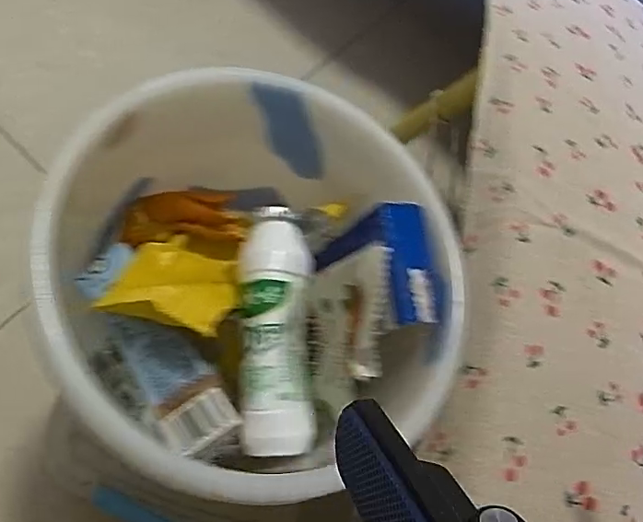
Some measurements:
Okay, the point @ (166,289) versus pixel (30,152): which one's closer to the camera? the point @ (166,289)
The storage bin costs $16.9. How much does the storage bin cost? The storage bin costs $16.9.
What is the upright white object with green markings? A bottle
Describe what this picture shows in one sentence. A round white container on a tiled floor holds assorted packets, boxes and a bottle, next to a pale cloth with a small red floral pattern.
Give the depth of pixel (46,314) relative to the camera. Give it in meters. 0.176m
